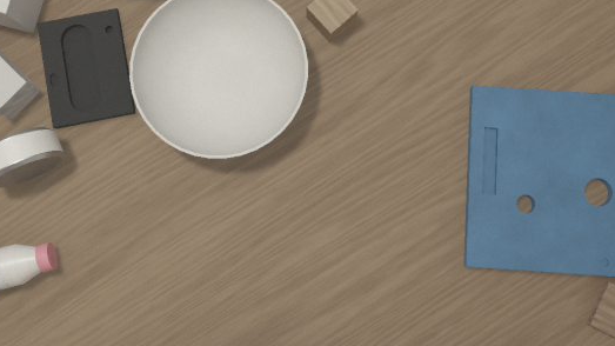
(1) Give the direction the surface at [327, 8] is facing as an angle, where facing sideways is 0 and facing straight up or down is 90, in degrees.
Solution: Roughly 90 deg.
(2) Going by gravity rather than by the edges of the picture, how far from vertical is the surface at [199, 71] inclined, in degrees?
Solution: Roughly 90 deg.
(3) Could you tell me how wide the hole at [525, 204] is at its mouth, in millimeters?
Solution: Roughly 21 millimetres.
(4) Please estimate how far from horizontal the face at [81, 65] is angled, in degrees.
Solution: Roughly 0 deg.
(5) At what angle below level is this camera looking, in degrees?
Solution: Roughly 85 deg.
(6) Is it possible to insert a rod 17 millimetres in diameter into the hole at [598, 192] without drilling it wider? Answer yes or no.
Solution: Yes.
